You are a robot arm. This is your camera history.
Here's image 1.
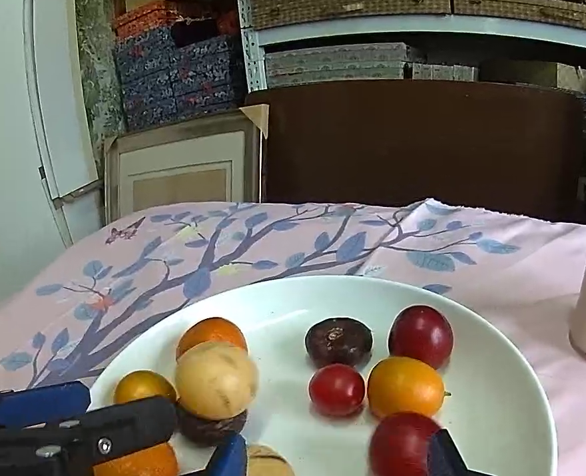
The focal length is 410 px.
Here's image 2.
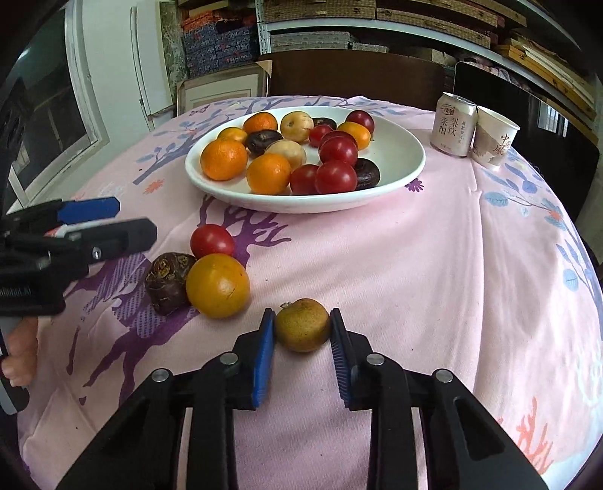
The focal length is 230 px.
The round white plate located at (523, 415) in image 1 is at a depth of 16.4 cm.
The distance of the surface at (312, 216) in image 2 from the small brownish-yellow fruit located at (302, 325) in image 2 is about 9.8 cm.
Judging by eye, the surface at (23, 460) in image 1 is 7.4 cm from the camera.
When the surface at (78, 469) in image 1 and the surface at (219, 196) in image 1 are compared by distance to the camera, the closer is the surface at (78, 469) in image 1.
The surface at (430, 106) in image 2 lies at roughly 75.0 cm from the camera.
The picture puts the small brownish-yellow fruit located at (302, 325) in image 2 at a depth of 10.7 cm.
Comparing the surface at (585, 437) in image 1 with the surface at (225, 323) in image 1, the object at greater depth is the surface at (225, 323) in image 1.
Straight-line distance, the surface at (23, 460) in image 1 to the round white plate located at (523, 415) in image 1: 20.6 cm.
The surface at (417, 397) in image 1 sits 18.3 cm from the camera.
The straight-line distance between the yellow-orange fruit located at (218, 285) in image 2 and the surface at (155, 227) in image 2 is 4.8 cm.
